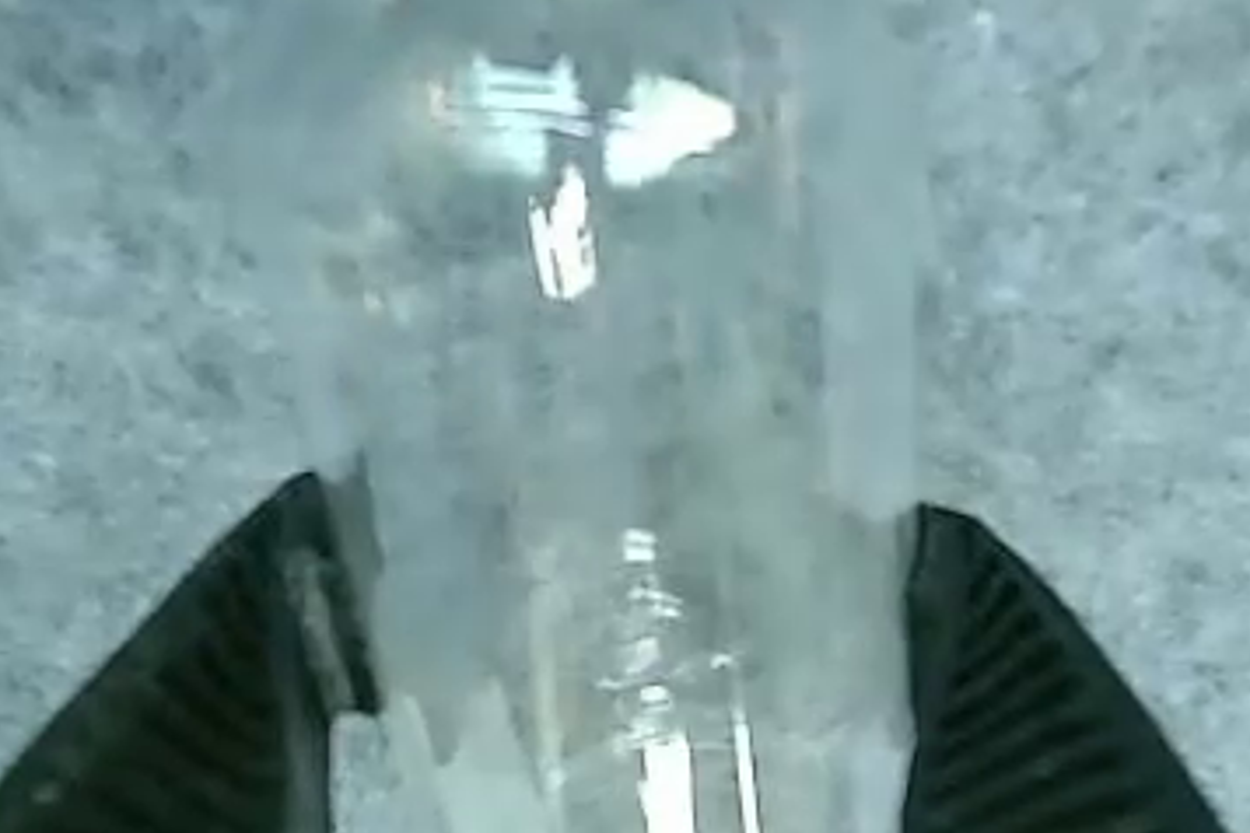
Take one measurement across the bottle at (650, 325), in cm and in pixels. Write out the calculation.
True span ≈ 5.5 cm
Edge pixels: (310, 421), (910, 252)
Span in the image = sqrt((910 - 310)^2 + (421 - 252)^2) = 623 px
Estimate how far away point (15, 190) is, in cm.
13.5
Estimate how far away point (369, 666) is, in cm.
10.8
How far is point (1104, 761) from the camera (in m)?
0.094
